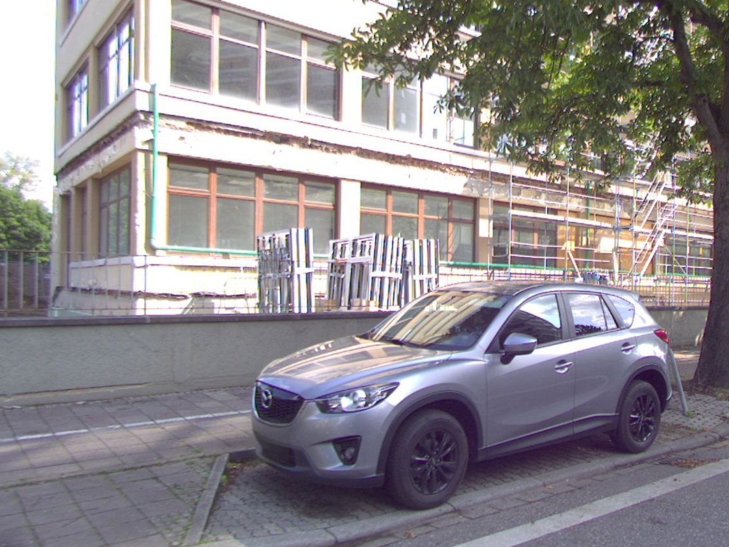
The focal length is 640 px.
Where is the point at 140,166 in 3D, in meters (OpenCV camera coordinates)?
(-5.52, -2.58, 17.20)

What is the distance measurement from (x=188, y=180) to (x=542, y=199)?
13157 mm

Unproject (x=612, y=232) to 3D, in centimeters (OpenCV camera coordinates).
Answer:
(1123, -180, 2799)

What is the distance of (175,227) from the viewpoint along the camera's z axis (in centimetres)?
2395

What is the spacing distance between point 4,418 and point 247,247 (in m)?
10.6

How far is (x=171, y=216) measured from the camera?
78.3 ft

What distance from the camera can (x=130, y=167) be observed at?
17260 mm

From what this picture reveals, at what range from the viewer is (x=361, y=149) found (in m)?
20.9

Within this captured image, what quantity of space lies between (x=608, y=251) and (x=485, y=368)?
81.8ft

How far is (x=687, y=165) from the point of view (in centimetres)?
1288

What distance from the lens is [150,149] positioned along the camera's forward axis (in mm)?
17449

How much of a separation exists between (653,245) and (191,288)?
2196cm

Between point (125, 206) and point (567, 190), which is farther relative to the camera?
point (567, 190)

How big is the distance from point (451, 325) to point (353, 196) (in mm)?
14292

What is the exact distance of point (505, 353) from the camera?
4.96 m

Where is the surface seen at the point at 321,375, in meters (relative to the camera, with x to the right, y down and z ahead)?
(-0.29, 0.69, 4.60)

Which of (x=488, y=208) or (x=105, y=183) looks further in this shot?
(x=488, y=208)

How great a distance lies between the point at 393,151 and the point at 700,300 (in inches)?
792

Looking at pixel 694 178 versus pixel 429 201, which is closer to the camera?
pixel 694 178

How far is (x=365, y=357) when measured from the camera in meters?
4.84

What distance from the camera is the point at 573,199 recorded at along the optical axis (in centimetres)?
2620

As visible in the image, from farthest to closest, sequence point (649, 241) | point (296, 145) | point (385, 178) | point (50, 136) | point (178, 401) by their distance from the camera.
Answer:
point (649, 241), point (50, 136), point (385, 178), point (296, 145), point (178, 401)

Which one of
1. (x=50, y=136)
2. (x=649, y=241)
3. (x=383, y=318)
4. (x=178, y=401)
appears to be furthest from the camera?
(x=649, y=241)
